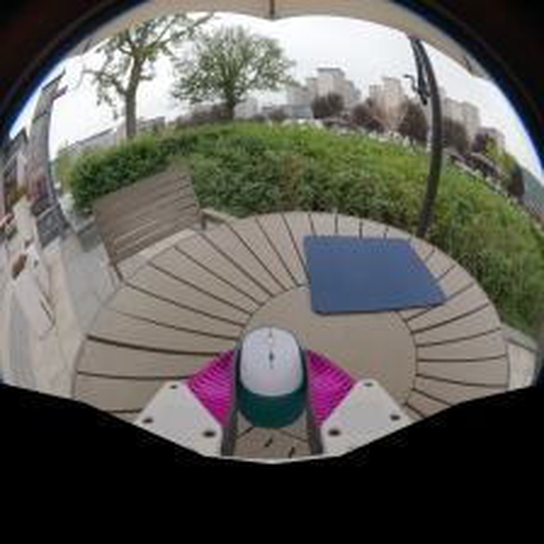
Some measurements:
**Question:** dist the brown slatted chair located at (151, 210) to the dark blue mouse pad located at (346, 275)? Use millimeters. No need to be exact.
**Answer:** 791 millimetres

